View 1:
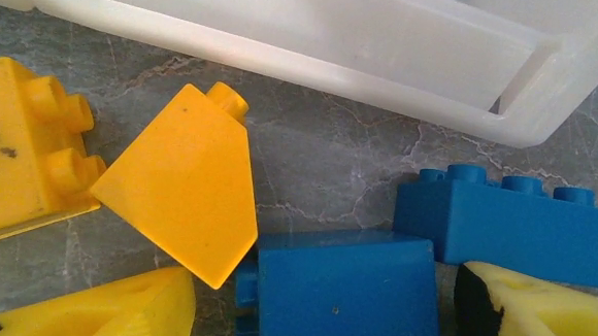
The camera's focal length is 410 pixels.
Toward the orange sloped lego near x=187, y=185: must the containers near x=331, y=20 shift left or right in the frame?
Left.

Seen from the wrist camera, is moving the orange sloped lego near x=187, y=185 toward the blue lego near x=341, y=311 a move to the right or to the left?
Right.

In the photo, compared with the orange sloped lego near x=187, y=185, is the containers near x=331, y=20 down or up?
Up.

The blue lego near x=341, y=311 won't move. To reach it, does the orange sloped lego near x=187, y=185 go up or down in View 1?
Down.

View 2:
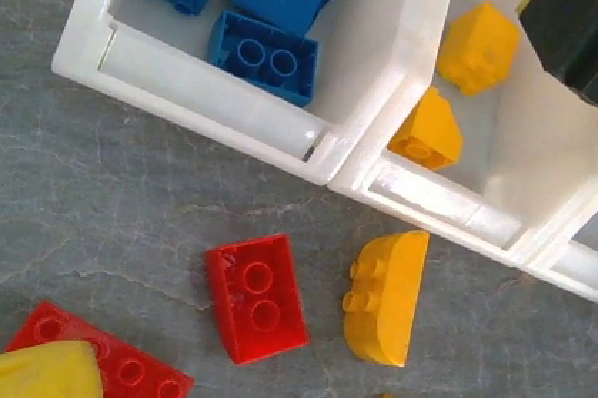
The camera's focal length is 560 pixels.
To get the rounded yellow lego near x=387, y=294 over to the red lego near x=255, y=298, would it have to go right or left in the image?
Left.

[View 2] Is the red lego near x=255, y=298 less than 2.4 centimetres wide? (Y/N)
N.

